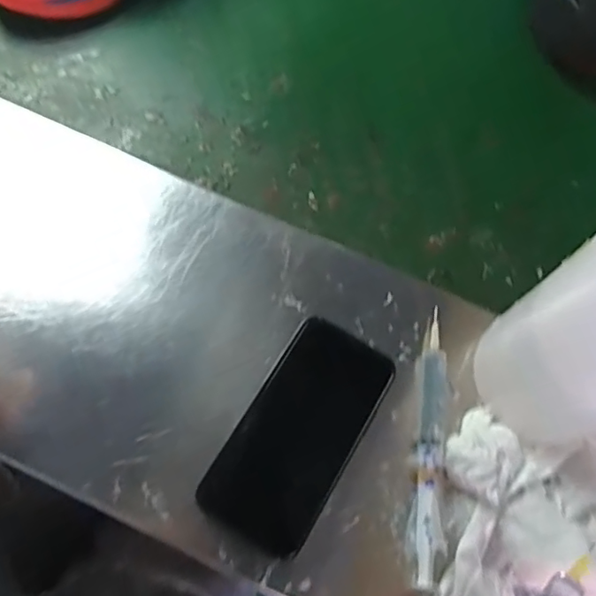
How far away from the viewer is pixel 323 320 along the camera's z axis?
15.64 inches

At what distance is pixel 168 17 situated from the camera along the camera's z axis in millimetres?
540

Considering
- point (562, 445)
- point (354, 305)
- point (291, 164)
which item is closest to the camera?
point (562, 445)

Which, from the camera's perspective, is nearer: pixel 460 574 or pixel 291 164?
pixel 460 574

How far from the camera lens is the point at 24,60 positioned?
0.511 metres

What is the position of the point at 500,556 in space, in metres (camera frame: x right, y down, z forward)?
(0.126, 0.161, 0.350)

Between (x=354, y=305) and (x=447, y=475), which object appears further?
(x=354, y=305)

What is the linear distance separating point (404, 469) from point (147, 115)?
36.5cm

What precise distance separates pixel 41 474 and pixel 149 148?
0.275m

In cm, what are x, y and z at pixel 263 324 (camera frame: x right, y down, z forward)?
(-2.5, 1.9, 40.1)

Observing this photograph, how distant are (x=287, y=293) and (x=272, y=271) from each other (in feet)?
0.069

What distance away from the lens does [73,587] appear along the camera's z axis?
0.456m

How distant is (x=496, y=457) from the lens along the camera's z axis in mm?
354

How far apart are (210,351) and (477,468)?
0.626ft

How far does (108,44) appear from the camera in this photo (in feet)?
1.727

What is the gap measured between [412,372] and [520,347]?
0.259 feet

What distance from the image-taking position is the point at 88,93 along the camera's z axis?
0.505 metres

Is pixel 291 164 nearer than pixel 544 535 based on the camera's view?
No

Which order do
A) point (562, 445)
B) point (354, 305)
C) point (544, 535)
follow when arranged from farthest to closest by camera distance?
1. point (354, 305)
2. point (562, 445)
3. point (544, 535)

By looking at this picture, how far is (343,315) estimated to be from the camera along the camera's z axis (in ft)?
1.339

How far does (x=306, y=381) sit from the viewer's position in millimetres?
383

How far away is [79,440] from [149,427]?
0.046 meters

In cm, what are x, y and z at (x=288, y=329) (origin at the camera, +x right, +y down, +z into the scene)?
(-0.7, 2.2, 39.8)
